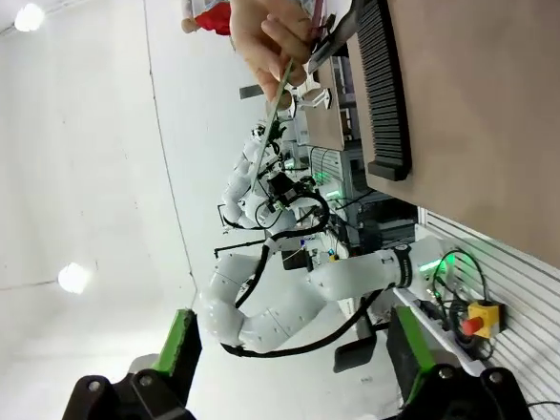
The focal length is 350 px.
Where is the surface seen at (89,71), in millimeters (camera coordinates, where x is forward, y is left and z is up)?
(4390, 2910, 2130)

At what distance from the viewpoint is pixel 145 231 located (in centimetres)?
525.5

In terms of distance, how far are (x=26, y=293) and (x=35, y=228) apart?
1378 mm

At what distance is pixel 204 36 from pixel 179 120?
1309 millimetres

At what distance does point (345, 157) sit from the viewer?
6.578 feet

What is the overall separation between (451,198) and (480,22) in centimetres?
33.9

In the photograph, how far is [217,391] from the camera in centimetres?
327.6

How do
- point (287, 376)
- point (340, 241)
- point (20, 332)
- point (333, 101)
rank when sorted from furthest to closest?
point (20, 332)
point (287, 376)
point (340, 241)
point (333, 101)

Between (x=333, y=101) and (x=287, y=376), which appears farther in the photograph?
(x=287, y=376)

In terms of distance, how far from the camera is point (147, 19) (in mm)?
4307

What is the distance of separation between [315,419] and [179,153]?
4007mm

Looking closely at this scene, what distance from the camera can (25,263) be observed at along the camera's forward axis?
16.178ft

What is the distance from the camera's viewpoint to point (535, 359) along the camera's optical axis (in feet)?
1.79

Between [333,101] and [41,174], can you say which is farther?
[41,174]

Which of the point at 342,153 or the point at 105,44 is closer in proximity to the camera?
the point at 342,153

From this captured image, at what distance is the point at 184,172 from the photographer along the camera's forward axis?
199.70 inches

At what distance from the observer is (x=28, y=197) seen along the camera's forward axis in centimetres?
472.2

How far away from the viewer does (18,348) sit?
3.92 m

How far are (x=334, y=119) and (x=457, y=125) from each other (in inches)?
57.68

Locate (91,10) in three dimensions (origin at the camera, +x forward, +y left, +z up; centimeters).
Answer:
(410.2, 291.0, 308.0)

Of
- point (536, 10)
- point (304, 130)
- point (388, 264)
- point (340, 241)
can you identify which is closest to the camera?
point (536, 10)

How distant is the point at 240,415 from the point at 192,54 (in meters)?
4.67

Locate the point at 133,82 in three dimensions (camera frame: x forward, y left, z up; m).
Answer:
(4.562, 2.186, 1.903)
